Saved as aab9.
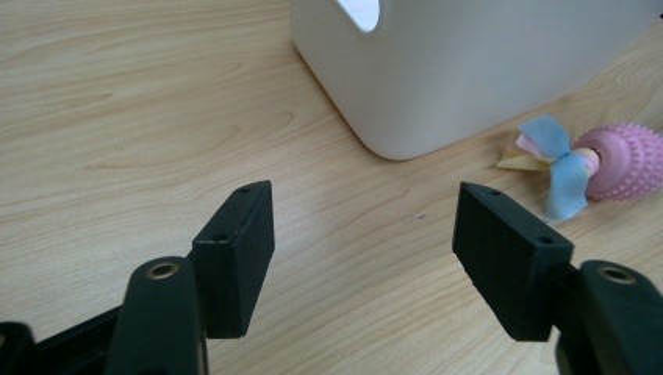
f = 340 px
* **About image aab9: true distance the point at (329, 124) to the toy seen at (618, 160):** 19.9 centimetres
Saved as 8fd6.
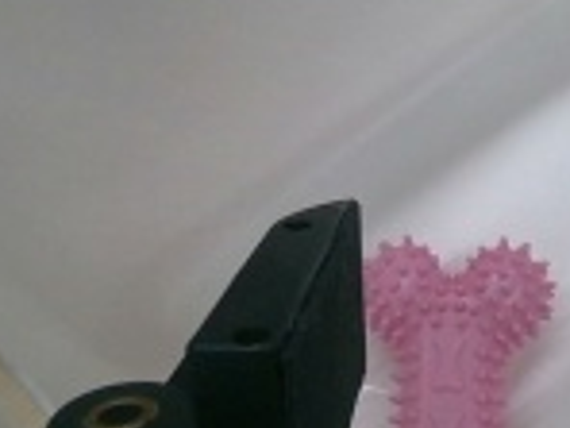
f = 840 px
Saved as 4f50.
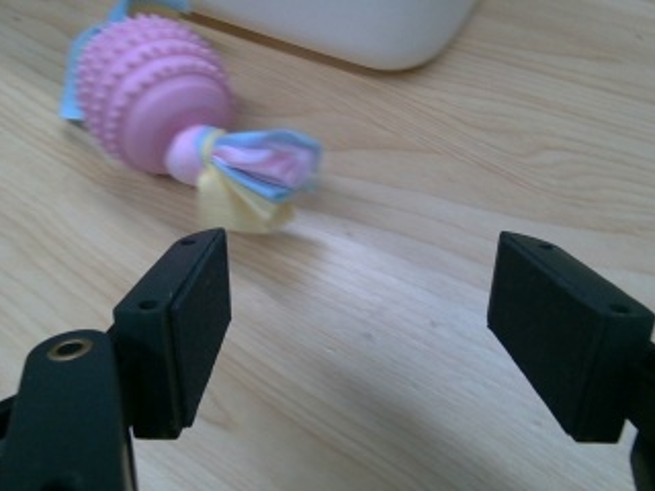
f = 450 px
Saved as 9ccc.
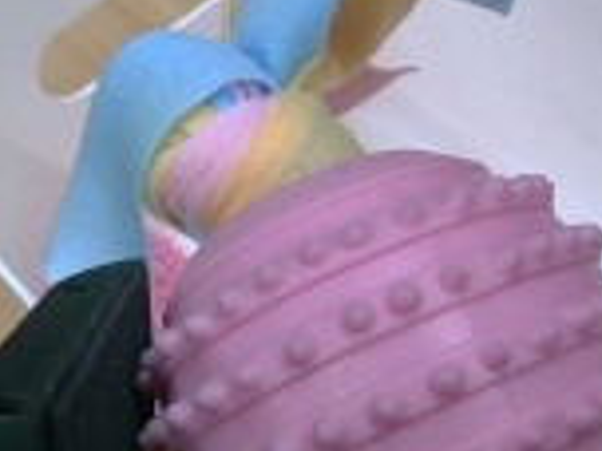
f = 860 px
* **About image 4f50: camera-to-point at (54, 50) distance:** 23.5 centimetres
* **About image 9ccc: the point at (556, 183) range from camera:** 31.2 centimetres
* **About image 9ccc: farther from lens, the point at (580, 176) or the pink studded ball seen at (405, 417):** The point at (580, 176)
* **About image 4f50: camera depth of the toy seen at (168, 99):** 14.8 centimetres
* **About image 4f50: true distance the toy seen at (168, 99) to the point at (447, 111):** 12.1 centimetres
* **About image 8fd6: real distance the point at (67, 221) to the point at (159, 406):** 16.1 centimetres
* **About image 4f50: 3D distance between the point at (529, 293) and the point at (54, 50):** 26.2 centimetres
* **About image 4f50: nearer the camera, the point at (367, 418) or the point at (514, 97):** The point at (367, 418)
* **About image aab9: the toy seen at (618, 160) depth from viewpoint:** 22.5 centimetres
